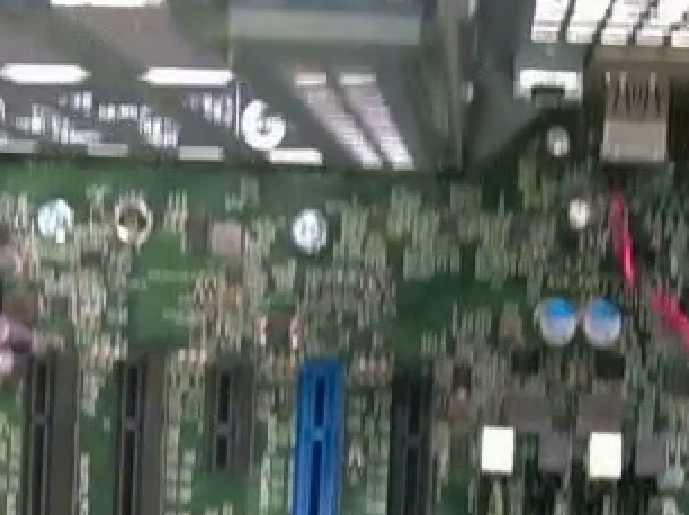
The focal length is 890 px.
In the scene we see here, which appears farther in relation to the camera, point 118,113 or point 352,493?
point 352,493

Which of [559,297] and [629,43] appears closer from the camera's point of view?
[629,43]

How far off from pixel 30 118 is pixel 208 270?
0.056 metres

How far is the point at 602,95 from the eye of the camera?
0.584ft

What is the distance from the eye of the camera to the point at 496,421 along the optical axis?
193mm

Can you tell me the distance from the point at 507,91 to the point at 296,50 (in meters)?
0.090

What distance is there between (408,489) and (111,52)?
0.118 metres

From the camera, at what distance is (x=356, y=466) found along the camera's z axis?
197 millimetres

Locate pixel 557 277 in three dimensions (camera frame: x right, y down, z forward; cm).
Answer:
(4.7, 0.5, 19.3)

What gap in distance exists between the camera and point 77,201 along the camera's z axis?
0.210m

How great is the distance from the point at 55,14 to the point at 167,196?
109 millimetres

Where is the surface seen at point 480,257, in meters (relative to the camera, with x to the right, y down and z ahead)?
(0.031, 0.000, 0.196)

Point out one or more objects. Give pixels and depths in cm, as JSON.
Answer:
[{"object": "motherboard", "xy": [392, 342], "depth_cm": 19.8}]

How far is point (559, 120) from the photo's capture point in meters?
0.190

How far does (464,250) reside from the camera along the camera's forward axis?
197 mm

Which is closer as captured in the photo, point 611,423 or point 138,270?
point 611,423

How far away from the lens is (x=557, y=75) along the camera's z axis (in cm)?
17.0

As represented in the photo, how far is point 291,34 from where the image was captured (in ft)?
0.309
